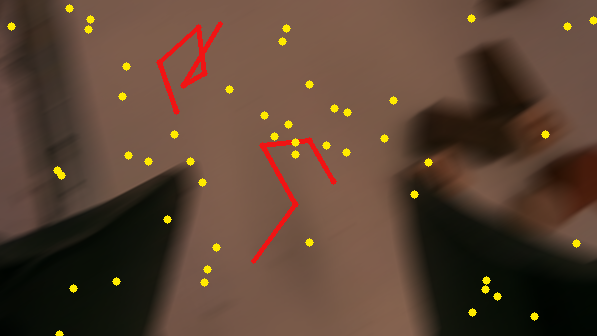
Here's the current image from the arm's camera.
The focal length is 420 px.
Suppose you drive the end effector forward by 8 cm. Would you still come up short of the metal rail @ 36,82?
Yes.
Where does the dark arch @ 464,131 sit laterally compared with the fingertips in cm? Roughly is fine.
Right by 11 cm.
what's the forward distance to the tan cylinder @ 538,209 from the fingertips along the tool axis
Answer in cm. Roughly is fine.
~6 cm.
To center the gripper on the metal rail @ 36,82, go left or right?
Left.
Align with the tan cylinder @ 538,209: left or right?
Right.
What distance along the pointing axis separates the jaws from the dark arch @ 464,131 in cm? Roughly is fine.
~11 cm.
